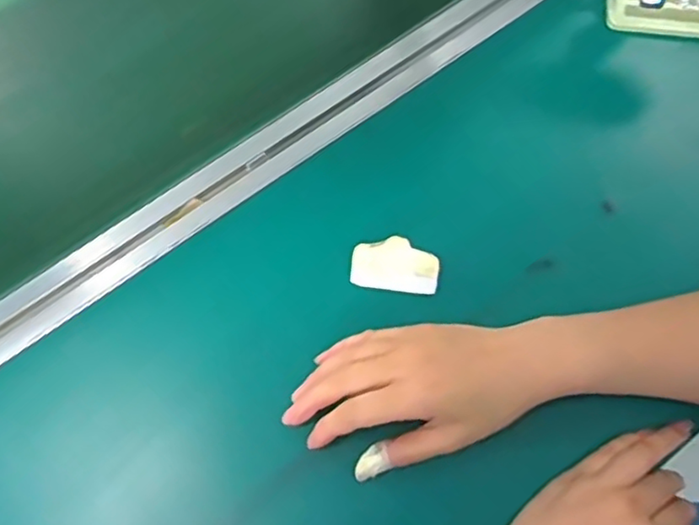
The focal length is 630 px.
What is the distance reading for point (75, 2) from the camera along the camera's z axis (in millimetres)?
1056

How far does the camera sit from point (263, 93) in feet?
3.738

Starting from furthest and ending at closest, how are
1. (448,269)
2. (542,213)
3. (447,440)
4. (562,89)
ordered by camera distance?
(448,269), (542,213), (562,89), (447,440)

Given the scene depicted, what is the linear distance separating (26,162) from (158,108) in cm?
27.3

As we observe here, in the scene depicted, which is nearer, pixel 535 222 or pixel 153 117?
pixel 535 222

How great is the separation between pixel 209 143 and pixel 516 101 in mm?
768

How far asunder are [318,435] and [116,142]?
39.01 inches

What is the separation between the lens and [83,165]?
1217 millimetres

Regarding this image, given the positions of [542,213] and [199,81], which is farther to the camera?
[199,81]

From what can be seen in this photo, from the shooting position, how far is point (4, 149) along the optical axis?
3.832 ft

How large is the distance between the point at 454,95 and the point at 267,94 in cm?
62.6

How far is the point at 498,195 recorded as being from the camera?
0.604 m

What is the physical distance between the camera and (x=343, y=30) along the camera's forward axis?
1.055m

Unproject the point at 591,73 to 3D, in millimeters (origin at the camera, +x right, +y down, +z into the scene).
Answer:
(192, -151, 505)

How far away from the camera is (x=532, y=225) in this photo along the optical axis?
60.1 cm

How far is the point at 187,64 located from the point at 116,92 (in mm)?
145

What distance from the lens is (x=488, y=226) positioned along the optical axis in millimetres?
620

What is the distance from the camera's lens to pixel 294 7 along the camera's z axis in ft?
3.386

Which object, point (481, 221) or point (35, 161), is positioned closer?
point (481, 221)

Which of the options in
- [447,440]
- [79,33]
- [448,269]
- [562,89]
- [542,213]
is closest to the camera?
[447,440]

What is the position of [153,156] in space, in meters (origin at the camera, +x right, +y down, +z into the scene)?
(-0.378, -0.205, 1.222)

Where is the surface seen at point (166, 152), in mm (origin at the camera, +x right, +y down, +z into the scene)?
(-354, -213, 1225)

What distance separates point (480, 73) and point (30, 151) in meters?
0.948
